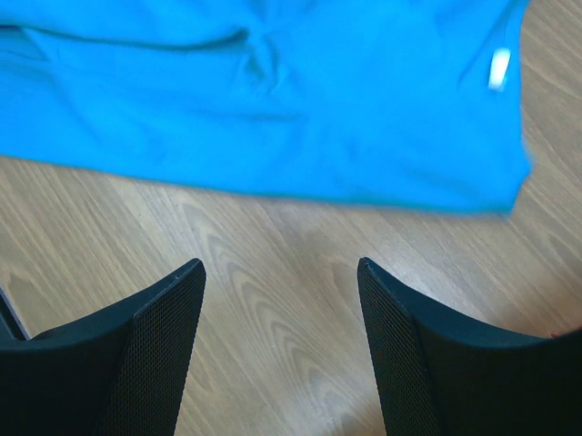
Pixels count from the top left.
| the teal t-shirt @ (273, 109) from gripper fingertips | 19.6 centimetres |
